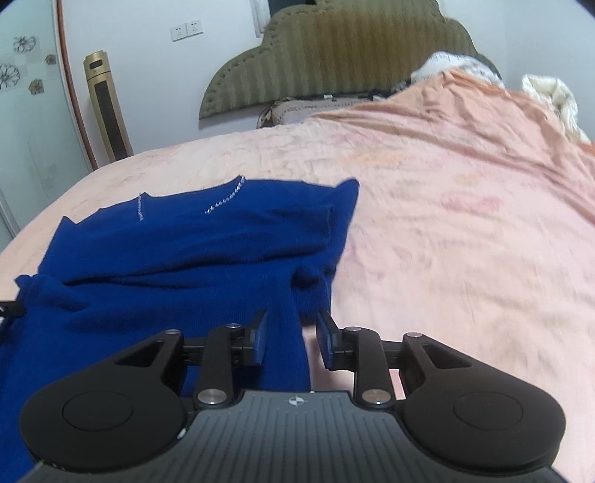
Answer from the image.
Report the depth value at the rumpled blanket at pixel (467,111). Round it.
20in
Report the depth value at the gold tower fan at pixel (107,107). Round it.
39in
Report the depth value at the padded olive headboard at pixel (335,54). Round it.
50in
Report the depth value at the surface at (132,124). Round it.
51in
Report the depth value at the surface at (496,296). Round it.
7in
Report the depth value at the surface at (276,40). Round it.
46in
